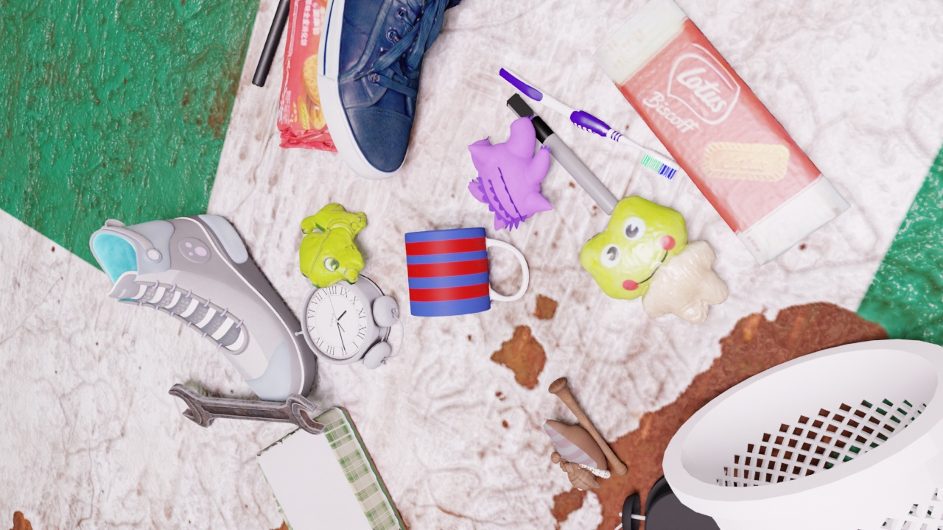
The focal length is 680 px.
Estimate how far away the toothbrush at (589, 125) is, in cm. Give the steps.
Edge pixels: (499, 74), (676, 172)
Actual span across the view ≈ 17.6 cm
Span in the image = √((676 − 499)² + (172 − 74)²) = 202 px
Depth = focal length × actual span ÷ span in the image = 680 × 17.6 ÷ 202 = 59.2 cm
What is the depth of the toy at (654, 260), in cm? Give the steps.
Edge pixels: (610, 212), (707, 314)
Actual span across the view ≈ 11.6 cm
Span in the image = √((707 − 610)² + (314 − 212)²) = 141 px
Depth = focal length × actual span ÷ span in the image = 680 × 11.6 ÷ 141 = 55.9 cm
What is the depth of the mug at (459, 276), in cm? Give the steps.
Edge pixels: (407, 271), (528, 271)
Actual span across the view ≈ 11.2 cm
Span in the image = 528 − 407 = 121 px
Depth = focal length × actual span ÷ span in the image = 680 × 11.2 ÷ 121 = 62.9 cm
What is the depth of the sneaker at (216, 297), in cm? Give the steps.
Edge pixels: (93, 232), (313, 383)
Actual span across the view ≈ 27.9 cm
Span in the image = √((313 − 93)² + (383 − 232)²) = 267 px
Depth = focal length × actual span ÷ span in the image = 680 × 27.9 ÷ 267 = 71.1 cm
